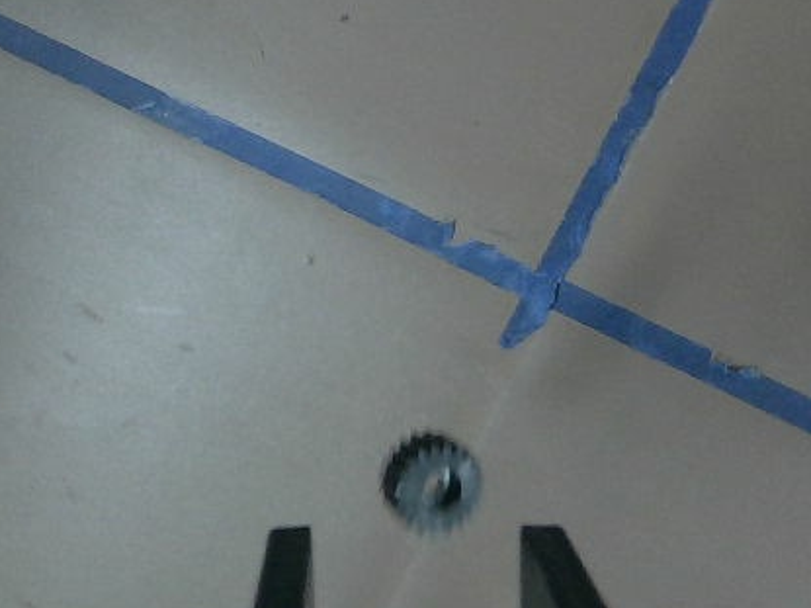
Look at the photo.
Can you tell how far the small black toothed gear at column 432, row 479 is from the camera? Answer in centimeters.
Approximately 29.9 centimeters.
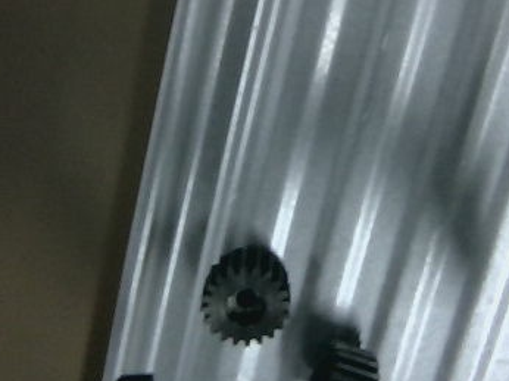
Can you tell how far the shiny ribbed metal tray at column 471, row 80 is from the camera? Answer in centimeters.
Approximately 16.1 centimeters.
